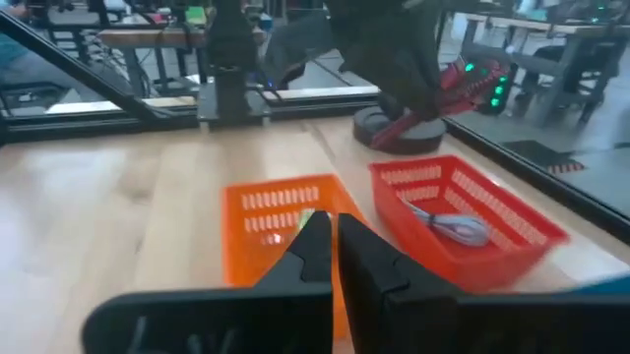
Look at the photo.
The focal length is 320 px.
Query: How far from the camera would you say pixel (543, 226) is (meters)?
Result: 0.274 meters
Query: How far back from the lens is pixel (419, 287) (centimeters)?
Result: 6.0 centimeters
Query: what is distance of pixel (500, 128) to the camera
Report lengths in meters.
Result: 2.949 meters
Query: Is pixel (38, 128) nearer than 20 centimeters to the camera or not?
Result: nope
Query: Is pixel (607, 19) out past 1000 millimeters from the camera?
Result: yep
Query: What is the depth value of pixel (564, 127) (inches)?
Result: 118.4 inches
